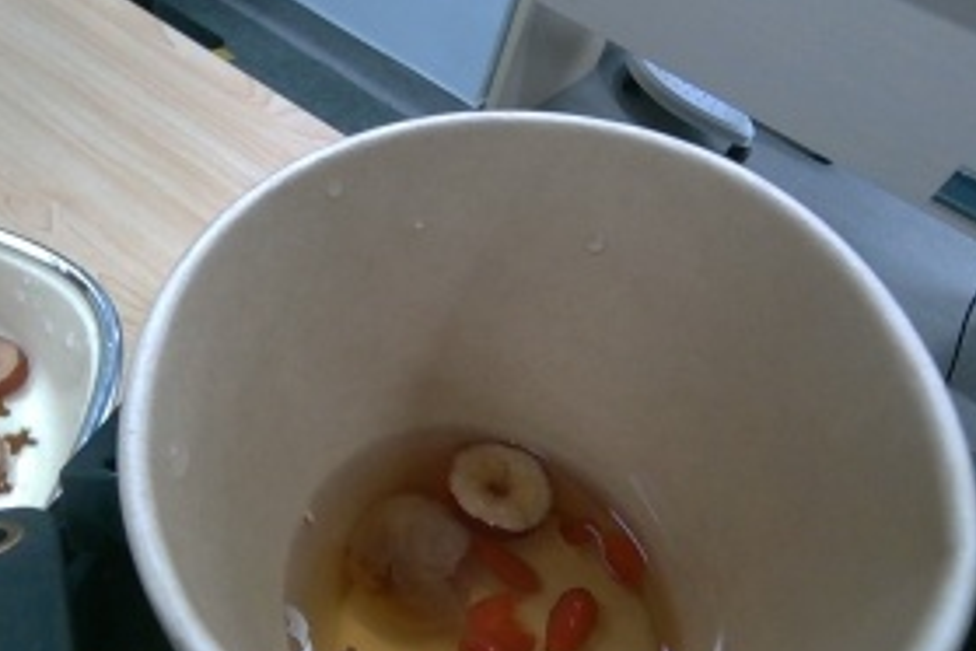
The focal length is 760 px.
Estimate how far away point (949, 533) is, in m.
0.07
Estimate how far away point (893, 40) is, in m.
1.15
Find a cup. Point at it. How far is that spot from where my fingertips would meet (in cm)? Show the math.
Where the fingertips would meet: at (481, 390), depth ≈ 11.2 cm
Cup: at (557, 264), depth ≈ 11.3 cm
Ahead = object depth - fingertip depth = 11.3 - 11.2 = 0.1 cm
Right of the fingertips ≈ 1.2 cm
Down from the fingertips ≈ -1.9 cm
Total distance = √(ahead² + right² + down²) = √(0.1² + 1.2² + (-1.9)²) = 2.2 cm
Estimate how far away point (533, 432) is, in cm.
14.3
